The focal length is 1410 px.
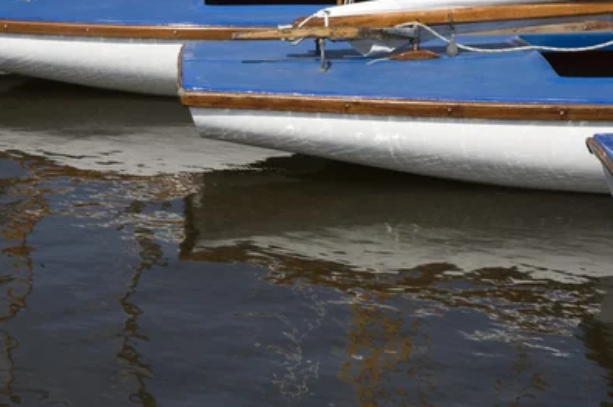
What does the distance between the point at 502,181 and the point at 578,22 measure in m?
1.21

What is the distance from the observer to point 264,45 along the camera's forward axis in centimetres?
1003

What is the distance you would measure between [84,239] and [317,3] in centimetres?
455

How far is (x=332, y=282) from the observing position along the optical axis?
25.9 feet

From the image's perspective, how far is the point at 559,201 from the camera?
30.3 feet

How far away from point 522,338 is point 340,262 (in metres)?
1.45

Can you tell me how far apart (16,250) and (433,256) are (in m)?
2.49

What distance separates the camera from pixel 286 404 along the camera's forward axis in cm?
646

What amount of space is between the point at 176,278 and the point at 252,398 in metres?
1.63

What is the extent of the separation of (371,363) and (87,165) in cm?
396

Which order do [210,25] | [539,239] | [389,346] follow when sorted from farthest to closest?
1. [210,25]
2. [539,239]
3. [389,346]

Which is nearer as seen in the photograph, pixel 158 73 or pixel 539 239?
pixel 539 239

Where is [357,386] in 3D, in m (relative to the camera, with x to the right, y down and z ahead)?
(0.24, 0.86, 6.66)

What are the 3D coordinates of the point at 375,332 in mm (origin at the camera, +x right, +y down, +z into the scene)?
(357, 663, 7245)

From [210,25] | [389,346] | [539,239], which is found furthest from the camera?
[210,25]

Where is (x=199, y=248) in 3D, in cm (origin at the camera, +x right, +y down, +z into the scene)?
(-64, 27, 849)

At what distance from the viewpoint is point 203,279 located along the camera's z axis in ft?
26.2

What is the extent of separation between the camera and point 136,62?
38.1ft

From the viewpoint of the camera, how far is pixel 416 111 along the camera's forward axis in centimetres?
886

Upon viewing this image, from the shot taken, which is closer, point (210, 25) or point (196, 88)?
point (196, 88)

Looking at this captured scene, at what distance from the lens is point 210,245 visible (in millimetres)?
8539

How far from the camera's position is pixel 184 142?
35.7 ft

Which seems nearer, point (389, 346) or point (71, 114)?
point (389, 346)
